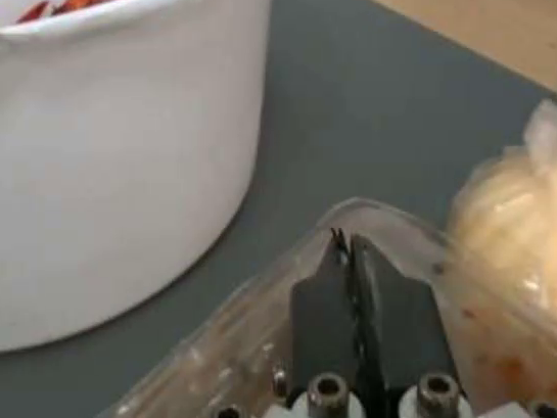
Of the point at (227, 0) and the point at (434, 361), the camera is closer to the point at (434, 361).
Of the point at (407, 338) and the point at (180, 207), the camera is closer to the point at (407, 338).
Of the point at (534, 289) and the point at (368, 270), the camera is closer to the point at (368, 270).
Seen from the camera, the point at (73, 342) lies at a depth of 189 millimetres.
